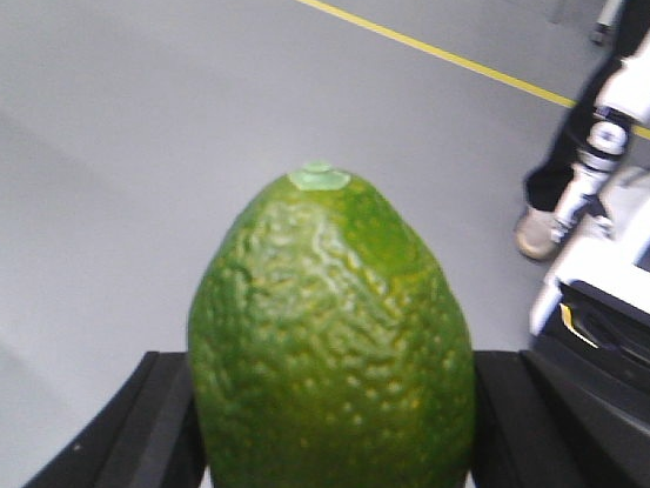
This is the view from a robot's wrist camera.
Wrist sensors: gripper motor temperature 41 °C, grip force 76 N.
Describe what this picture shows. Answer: A dark gripper holds a green, avocado-like fruit above a smooth grey floor with a yellow line, with part of a person's leg and shoe and some white and black equipment at the right.
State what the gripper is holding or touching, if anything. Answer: The gripper is holding a bumpy green fruit that looks like an avocado.
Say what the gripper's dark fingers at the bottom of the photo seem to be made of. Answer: Black plastic or rubber
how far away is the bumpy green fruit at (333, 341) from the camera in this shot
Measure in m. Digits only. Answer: 0.09
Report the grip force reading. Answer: 76 N
